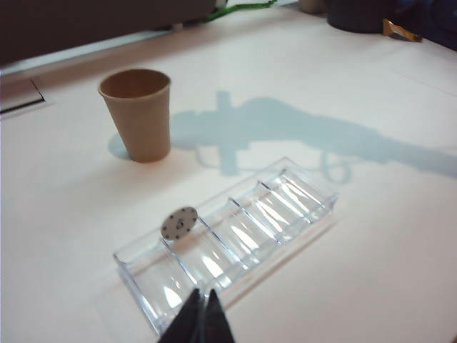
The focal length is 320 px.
[INFO] the paper cup at (x=137, y=115) span: 4.2 inches.
[INFO] the paper cup at (x=137, y=115) distance to camera: 13.3 inches.
[INFO] width across the paper cup at (x=137, y=115): 2.4 inches.
